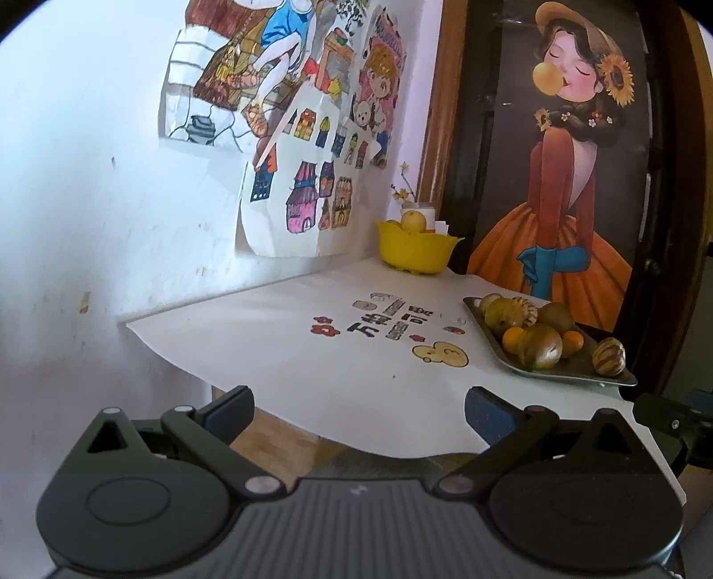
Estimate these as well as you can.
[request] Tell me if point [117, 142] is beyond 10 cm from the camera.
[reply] Yes
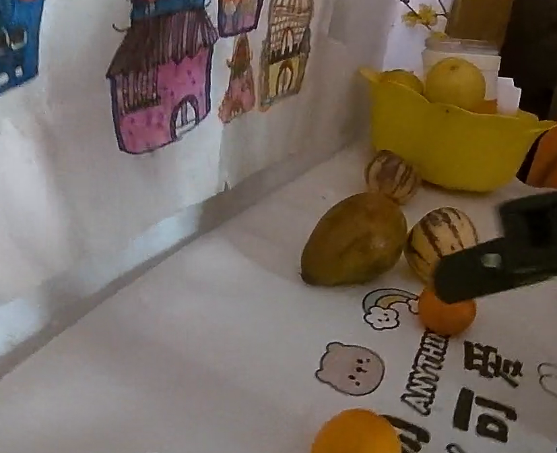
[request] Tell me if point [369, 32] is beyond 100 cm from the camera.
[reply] No
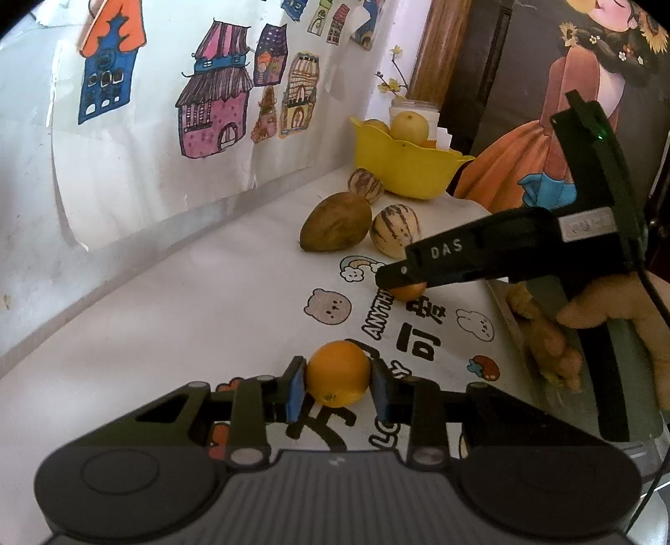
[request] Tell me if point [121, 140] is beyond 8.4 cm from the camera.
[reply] Yes
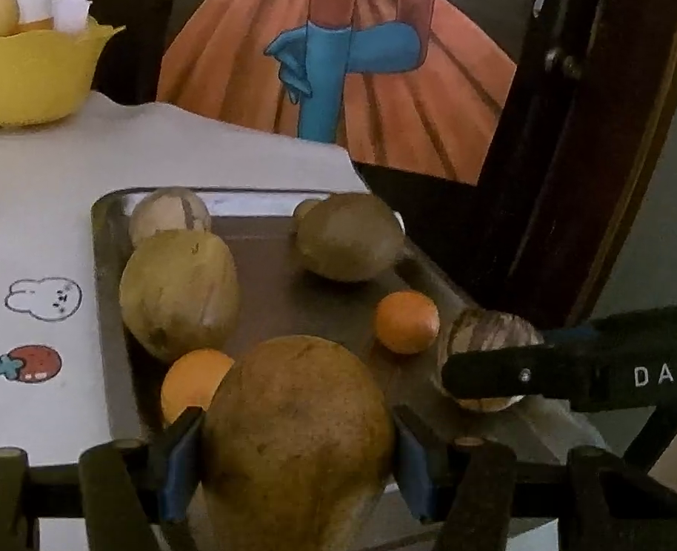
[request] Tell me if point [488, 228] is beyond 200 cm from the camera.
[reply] No
